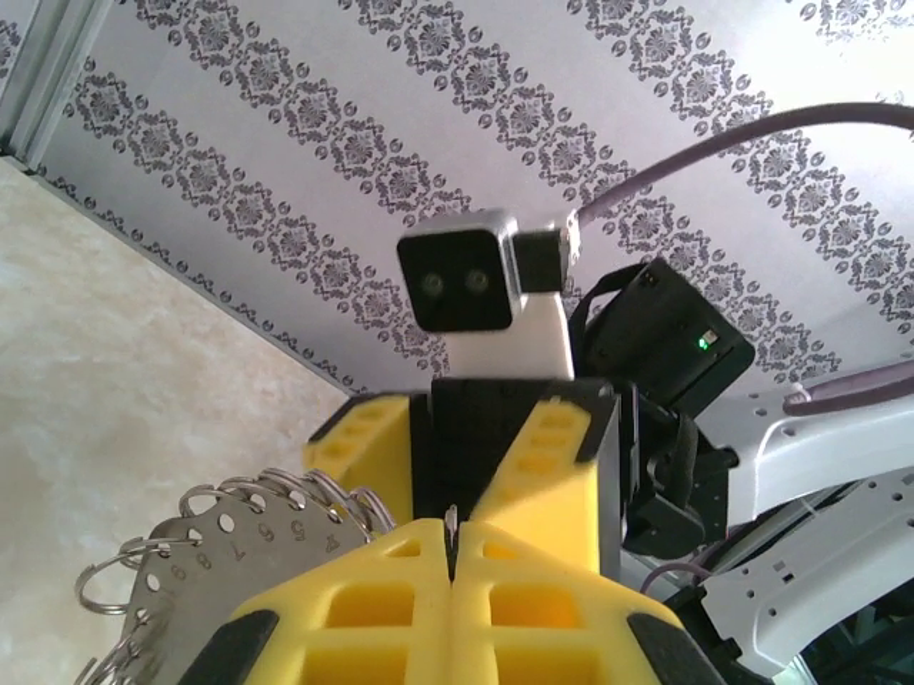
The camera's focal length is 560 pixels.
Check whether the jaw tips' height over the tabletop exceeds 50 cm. No
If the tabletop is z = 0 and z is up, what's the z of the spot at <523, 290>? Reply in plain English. Relative to the tabletop, the height of the spot at <523, 290> is 27.7 cm.
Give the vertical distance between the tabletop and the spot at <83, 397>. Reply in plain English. Measured up from the tabletop, the spot at <83, 397> is at 0.0 cm.
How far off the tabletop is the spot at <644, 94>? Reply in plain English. Measured up from the tabletop, the spot at <644, 94> is at 42.9 cm.
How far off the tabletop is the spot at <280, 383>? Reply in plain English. Relative to the tabletop, the height of the spot at <280, 383> is 0.0 cm.
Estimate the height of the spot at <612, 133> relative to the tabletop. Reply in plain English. The spot at <612, 133> is 38.2 cm above the tabletop.
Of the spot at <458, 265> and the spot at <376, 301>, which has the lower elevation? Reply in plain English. The one that's lower is the spot at <376, 301>.
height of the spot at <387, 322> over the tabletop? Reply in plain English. The spot at <387, 322> is 6.1 cm above the tabletop.
